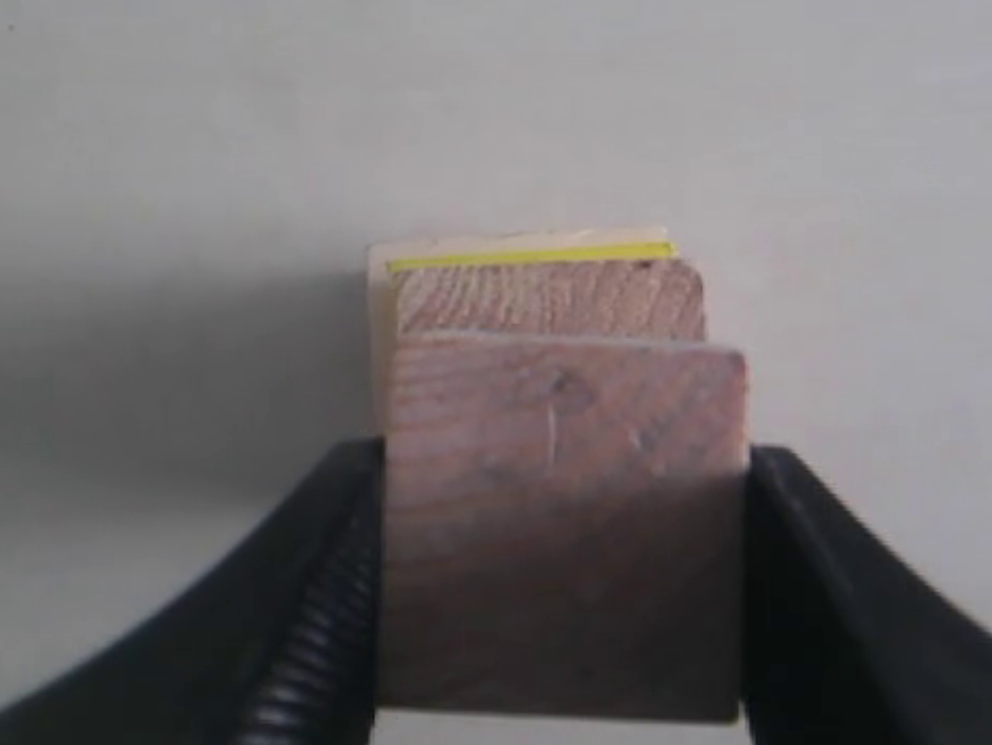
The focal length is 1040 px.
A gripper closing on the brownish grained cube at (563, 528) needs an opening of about 3.6 centimetres.
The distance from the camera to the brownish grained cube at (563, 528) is 9.8 centimetres.
